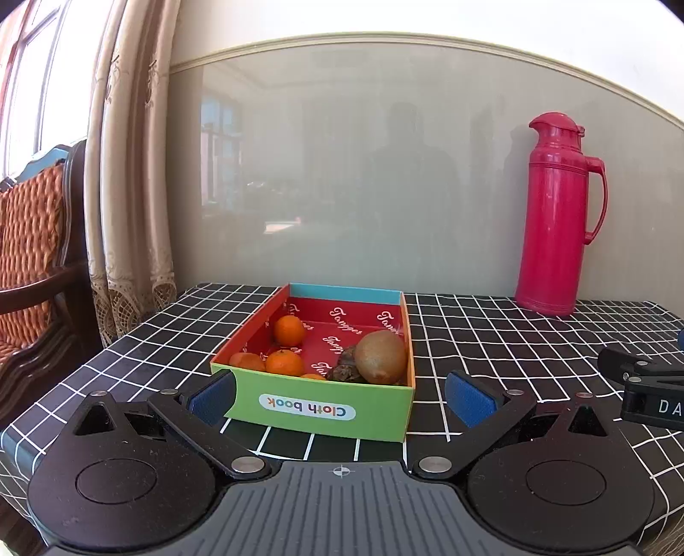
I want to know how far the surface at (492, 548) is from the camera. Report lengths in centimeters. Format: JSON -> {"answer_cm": 3.6}
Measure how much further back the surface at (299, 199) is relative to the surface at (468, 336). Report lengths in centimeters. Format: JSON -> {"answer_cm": 19.7}
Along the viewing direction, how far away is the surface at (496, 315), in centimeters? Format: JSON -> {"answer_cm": 50.7}
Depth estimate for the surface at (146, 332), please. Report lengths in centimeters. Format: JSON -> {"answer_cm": 41.0}
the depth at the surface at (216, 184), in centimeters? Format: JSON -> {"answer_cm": 64.2}
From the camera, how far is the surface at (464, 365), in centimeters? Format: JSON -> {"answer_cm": 35.8}
